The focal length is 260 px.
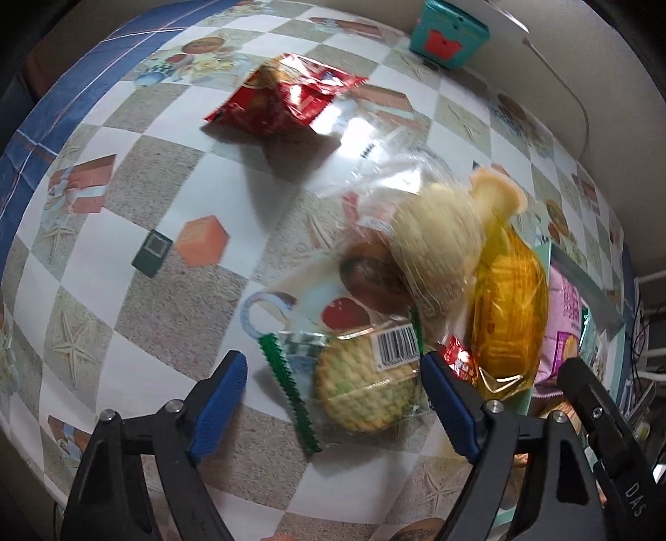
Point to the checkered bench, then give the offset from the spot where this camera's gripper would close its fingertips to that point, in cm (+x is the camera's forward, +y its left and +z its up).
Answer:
(166,316), offset (-1.5, 8.8, 1.9)

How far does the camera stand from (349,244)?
14.2 cm

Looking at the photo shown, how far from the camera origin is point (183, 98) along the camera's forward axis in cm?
13.7

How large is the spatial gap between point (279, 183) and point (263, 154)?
0.026 metres

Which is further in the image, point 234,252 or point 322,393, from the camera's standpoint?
point 234,252

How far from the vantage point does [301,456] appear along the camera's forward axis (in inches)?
4.62

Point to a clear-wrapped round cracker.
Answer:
[366,391]

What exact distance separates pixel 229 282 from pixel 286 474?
0.112 m

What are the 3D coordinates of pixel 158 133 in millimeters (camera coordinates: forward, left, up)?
(129, 126, 111)

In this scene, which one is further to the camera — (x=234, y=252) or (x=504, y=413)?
(x=234, y=252)

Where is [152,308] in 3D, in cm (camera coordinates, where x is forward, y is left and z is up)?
(11.4, 9.8, -1.2)

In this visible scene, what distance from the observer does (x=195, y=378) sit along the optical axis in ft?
0.373

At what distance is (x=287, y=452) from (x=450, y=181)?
0.553 feet

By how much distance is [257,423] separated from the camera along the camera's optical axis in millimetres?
116

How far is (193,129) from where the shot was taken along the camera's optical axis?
135mm

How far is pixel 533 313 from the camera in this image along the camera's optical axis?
0.113 metres

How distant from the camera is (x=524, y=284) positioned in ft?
0.390

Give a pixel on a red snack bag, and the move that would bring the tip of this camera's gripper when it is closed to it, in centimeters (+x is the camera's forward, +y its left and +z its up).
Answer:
[287,99], offset (-2.7, 2.2, 13.0)

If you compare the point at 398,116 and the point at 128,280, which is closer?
the point at 128,280

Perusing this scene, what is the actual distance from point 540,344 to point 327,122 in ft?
0.665
